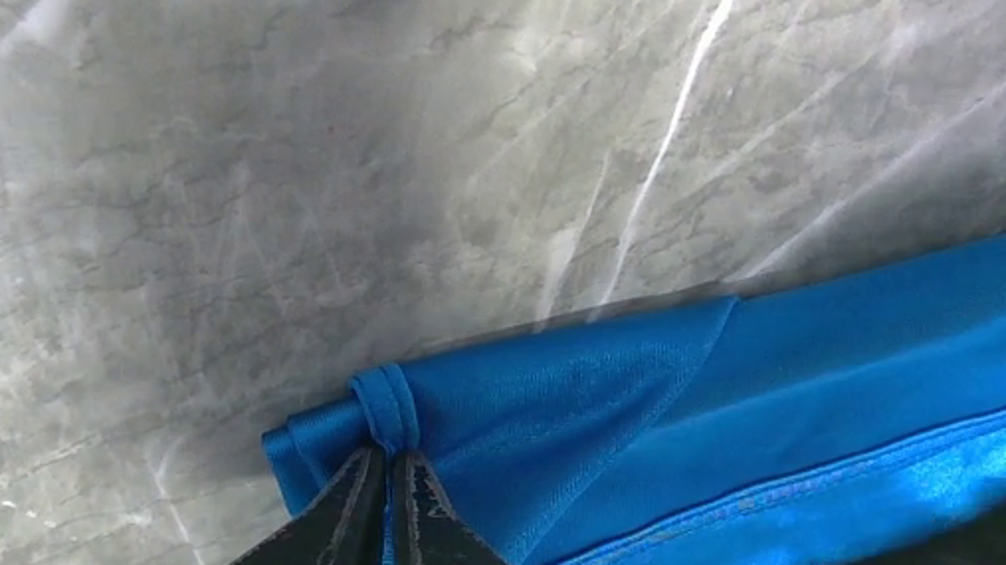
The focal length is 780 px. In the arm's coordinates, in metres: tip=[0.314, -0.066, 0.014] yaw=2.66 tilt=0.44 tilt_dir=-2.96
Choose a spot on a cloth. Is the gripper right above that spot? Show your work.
Cloth: at (702, 454)
Going straight down, the gripper lands at: (378, 440)
Offset right in the image: about 0.078 m
Offset up in the image: about -0.021 m
Image right, in the arm's axes = (cos(yaw), sin(yaw)) = (cos(2.66), sin(2.66)) = (-0.886, 0.463)
Image up, in the arm's axes = (-sin(yaw), cos(yaw)) = (-0.463, -0.886)
Move = offset right * image right + offset up * image up = 0.078 * (-0.886, 0.463) + (-0.021) * (-0.463, -0.886) = (-0.059, 0.055) m
Goal = tip + move = (0.314, -0.066) + (-0.059, 0.055) = (0.255, -0.011) m
Distance to move = sqrt((-0.059)^2 + 0.055^2) = 0.081 m
Lined up (within 0.02 m)? 0.081 >= 0.02, so no
